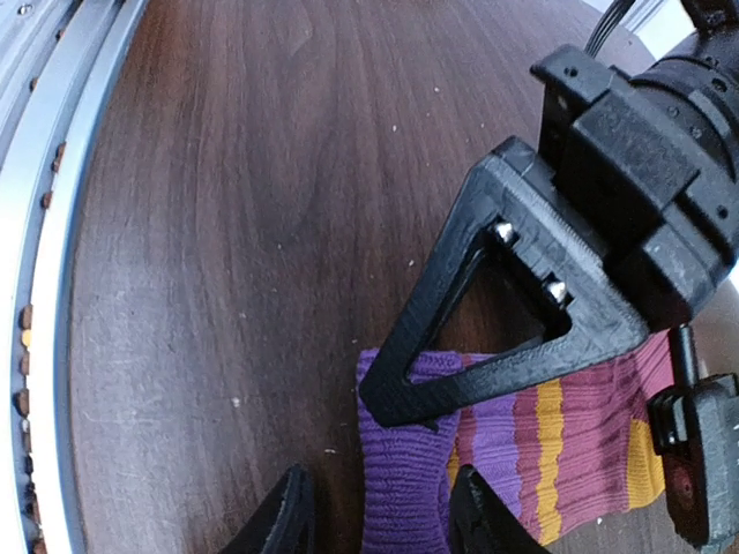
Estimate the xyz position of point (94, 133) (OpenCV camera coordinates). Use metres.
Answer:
(-0.116, -0.058, 0.125)

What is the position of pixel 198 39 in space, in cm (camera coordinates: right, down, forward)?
(-9.0, -12.0, 16.1)

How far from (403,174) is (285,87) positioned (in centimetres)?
7.0

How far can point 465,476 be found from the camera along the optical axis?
82 millimetres

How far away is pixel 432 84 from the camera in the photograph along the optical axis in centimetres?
20.2

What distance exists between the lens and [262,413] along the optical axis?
0.114 metres

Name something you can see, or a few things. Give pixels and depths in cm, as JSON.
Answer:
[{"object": "cuff", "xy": [397, 462], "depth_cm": 10.6}]

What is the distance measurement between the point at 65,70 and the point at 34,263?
102mm

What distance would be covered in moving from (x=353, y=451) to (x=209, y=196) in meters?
0.103

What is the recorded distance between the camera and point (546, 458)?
132 mm

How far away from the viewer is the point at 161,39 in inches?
6.05

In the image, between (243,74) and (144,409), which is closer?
(144,409)

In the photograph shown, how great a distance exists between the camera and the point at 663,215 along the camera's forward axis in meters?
0.062

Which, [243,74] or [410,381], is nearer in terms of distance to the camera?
[410,381]

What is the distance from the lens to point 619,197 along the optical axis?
0.234 feet

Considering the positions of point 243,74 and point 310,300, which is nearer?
point 310,300

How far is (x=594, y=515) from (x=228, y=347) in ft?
0.552

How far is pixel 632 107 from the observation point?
6.6 centimetres
